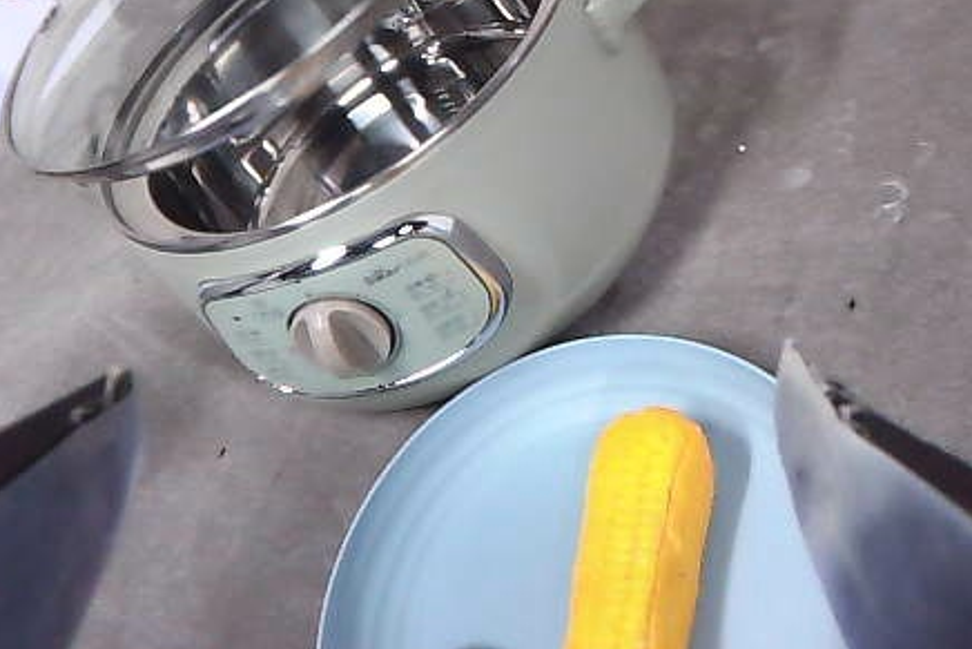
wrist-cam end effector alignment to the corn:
0.056 metres right, then 0.146 metres down
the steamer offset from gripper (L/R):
0.035 metres right
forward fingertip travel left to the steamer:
0.243 metres
